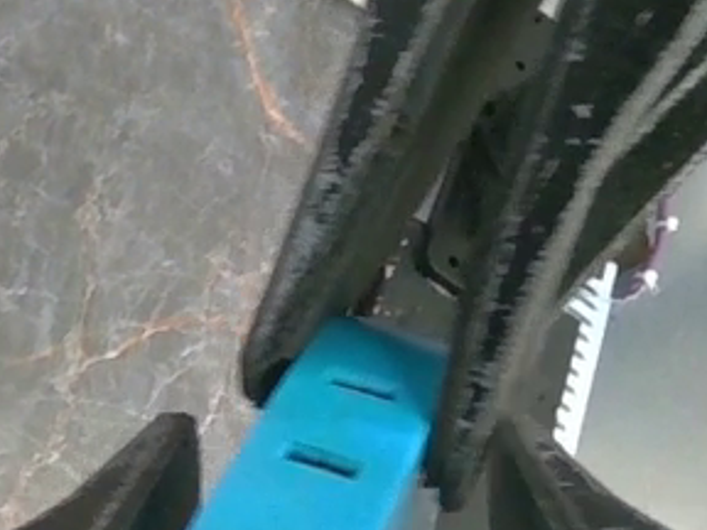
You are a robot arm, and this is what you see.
The range from the camera to pixel column 305, row 285 is 4.5 inches.
The distance from the camera to pixel column 317, row 165 is 4.4 inches.
Depth-wise, of pixel column 389, row 300 and pixel column 465, row 374, the nearer is pixel column 465, row 374.
The distance from the camera to pixel column 592, row 528 is 3.9 inches.
Looking at pixel column 560, row 214 and pixel column 192, row 288, the camera sits closer to pixel column 560, row 214.
Taking depth into account, pixel column 560, row 214 and pixel column 192, row 288 are 13.5 inches apart.
